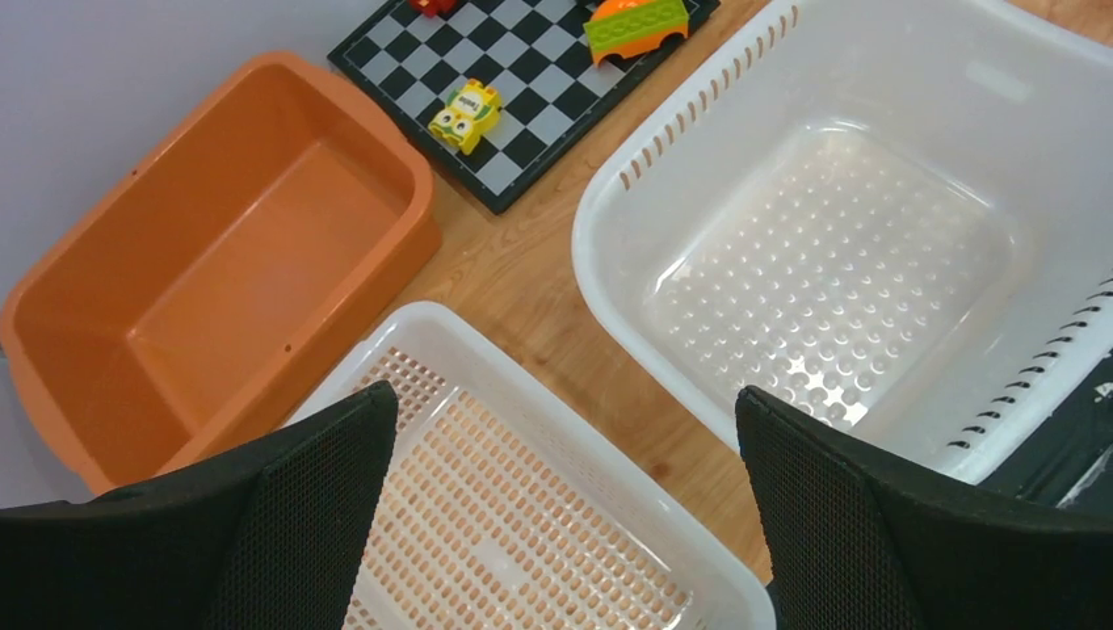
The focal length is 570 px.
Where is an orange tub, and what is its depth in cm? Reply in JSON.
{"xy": [198, 301], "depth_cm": 60.5}
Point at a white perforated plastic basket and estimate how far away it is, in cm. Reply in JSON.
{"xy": [530, 537], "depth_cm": 46.6}
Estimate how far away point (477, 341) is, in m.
0.42
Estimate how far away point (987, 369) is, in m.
0.38
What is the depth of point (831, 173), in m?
0.51
